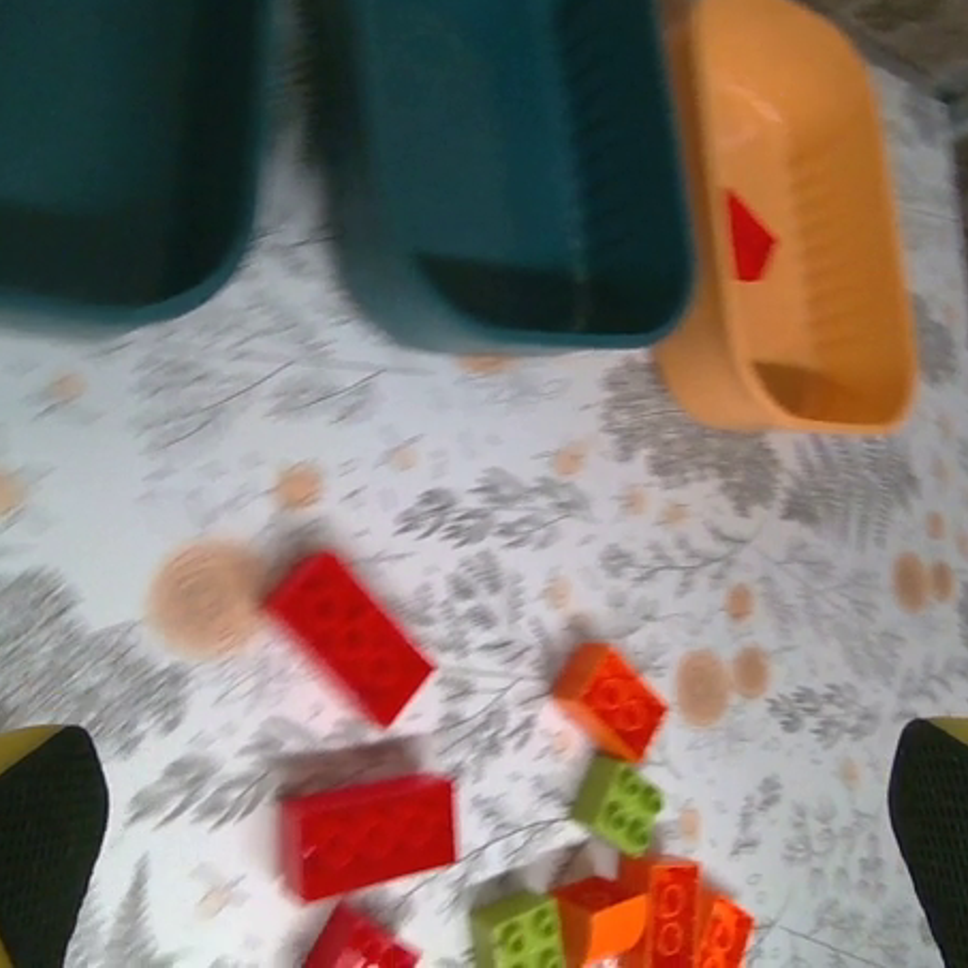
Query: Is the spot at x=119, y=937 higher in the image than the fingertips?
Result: no
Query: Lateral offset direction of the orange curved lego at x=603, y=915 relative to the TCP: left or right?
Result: right
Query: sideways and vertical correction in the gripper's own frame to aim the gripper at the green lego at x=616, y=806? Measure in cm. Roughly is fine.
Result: 6cm right, 23cm down
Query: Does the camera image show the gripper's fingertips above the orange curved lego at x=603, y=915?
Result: yes
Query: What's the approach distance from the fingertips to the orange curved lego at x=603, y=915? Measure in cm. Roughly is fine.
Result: 15cm
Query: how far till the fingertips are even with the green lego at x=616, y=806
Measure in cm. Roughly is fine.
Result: 19cm
